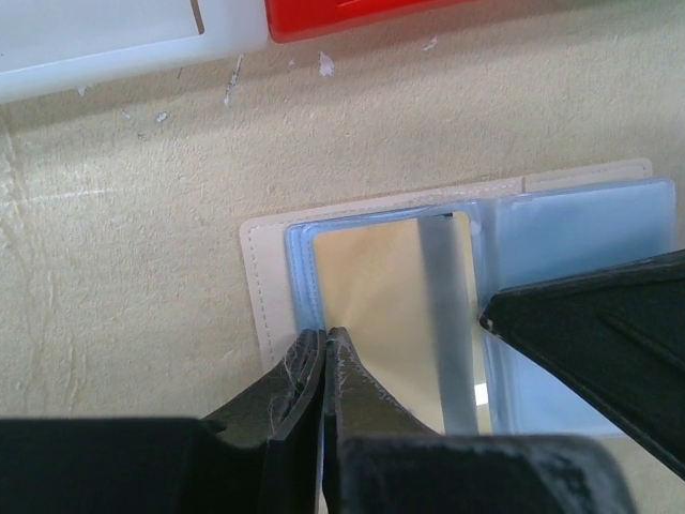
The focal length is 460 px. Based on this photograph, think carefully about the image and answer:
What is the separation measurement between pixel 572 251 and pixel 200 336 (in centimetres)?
13.8

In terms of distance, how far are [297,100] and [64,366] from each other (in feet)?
0.361

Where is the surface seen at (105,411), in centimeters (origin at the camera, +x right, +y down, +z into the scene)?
(-7.6, 5.0, 14.7)

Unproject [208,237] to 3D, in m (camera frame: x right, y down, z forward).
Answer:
(-0.042, -0.006, 0.147)

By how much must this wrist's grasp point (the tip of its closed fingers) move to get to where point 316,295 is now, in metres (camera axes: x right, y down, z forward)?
(-0.004, -0.014, 0.007)

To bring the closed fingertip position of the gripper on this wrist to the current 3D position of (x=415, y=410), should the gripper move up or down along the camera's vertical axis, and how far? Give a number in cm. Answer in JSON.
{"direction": "down", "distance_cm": 2.9}

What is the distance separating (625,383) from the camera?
4.97 inches

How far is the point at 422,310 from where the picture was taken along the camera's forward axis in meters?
0.161

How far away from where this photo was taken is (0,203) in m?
0.132

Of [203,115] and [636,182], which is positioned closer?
[203,115]

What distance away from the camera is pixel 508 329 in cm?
14.8

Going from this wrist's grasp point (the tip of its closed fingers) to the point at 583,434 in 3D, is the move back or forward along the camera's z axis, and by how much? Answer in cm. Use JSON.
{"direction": "forward", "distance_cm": 3.5}

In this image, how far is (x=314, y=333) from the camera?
13.5cm

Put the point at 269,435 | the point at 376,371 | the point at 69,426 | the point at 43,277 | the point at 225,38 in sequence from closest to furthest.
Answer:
the point at 69,426 < the point at 269,435 < the point at 225,38 < the point at 43,277 < the point at 376,371

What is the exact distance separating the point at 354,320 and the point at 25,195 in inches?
4.18

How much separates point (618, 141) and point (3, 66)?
7.73 inches

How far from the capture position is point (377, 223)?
0.156 m

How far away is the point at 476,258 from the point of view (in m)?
0.164

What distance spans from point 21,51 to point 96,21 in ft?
0.056

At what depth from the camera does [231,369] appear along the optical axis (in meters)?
0.155

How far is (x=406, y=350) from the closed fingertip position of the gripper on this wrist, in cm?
3.1

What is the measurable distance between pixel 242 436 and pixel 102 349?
98mm

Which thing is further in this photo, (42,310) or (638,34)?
(638,34)

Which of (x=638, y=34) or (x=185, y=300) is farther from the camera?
(x=638, y=34)

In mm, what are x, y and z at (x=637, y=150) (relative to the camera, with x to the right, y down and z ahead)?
(117, -42, 179)

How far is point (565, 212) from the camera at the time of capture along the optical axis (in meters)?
0.172

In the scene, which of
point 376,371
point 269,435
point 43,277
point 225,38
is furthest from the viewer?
point 376,371
